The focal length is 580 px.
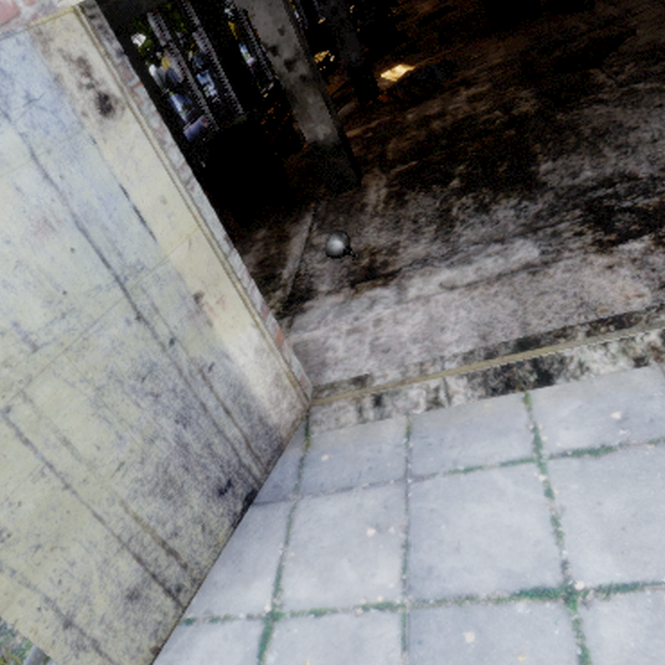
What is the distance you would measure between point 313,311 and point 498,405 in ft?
9.61

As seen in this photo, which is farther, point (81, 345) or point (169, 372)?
point (169, 372)

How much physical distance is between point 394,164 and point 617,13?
621 cm

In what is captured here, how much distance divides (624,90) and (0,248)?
8855 mm

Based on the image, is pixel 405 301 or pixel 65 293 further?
pixel 405 301

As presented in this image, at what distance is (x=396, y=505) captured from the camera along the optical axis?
14.8 feet

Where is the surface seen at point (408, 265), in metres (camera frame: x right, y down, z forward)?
(0.93, -0.85, 7.13)

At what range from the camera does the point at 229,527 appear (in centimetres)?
472

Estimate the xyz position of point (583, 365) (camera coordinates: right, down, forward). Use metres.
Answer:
(2.02, 0.26, 4.80)

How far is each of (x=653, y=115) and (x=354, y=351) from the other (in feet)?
17.1

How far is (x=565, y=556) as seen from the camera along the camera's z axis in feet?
12.2

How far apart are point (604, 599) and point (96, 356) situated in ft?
11.1

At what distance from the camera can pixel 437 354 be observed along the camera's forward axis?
5547mm

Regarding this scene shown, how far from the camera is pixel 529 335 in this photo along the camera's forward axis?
17.2ft

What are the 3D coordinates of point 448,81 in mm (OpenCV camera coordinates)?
(2647, -5797, 13118)

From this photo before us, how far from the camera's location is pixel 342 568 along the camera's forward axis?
4247mm

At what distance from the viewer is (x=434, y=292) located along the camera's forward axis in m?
6.43

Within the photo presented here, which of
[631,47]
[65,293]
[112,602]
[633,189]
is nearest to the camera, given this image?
[65,293]

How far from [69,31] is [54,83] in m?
0.40

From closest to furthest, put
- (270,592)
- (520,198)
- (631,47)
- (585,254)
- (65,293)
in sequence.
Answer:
(65,293), (270,592), (585,254), (520,198), (631,47)

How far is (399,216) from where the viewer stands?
27.4 ft

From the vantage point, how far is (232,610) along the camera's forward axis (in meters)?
4.34
